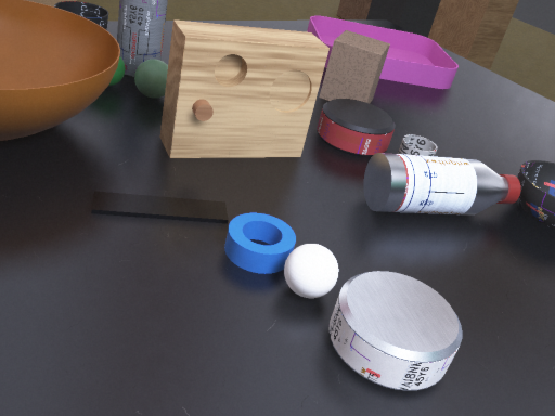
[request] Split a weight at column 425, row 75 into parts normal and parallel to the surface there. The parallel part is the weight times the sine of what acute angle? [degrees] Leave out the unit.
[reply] 90
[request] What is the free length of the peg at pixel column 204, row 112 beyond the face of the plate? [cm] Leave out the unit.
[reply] 1
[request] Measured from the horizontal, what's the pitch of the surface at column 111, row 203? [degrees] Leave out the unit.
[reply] 0
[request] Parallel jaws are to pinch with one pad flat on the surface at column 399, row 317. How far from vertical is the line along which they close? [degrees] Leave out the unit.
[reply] 0
